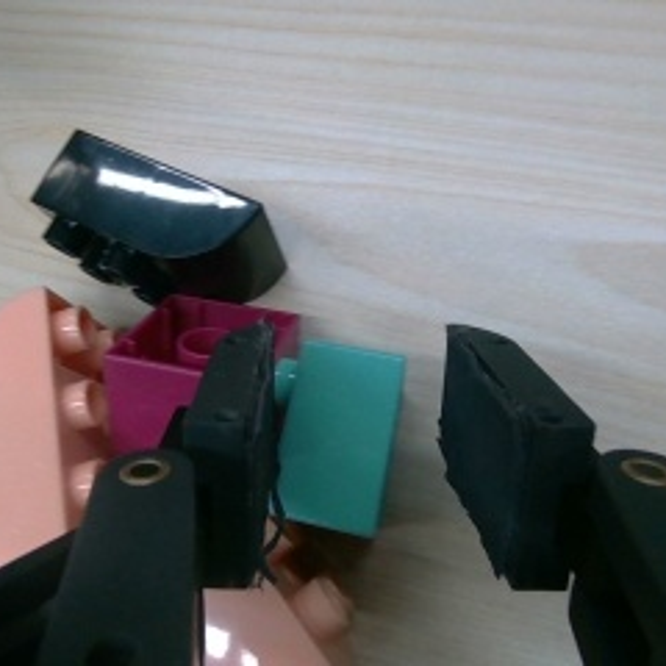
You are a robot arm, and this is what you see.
I need the width of the glossy teal plastic brick. Measure in cm. Digits only.

1.6

How long is the glossy teal plastic brick from one end to the other (cm)? Digits only.

2.7

